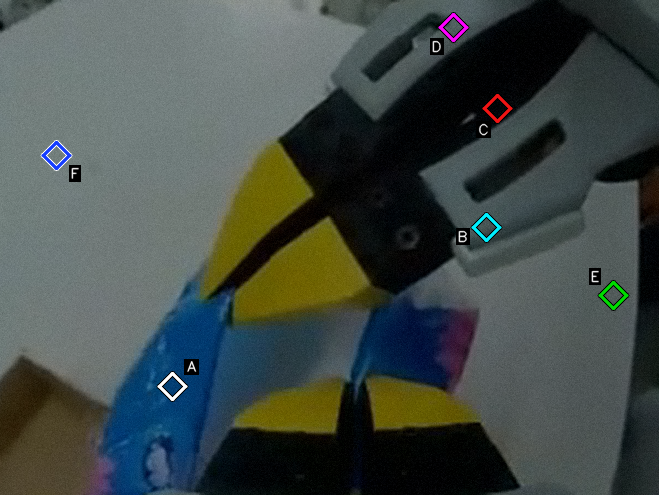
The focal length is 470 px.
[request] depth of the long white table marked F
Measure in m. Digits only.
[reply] 0.501
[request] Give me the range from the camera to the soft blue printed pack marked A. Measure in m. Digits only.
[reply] 0.115
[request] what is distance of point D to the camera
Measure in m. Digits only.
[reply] 0.106
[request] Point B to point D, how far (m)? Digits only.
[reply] 0.053
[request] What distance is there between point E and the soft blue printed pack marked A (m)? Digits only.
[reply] 0.426
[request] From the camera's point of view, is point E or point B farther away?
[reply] point E
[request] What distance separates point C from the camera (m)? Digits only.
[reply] 0.100
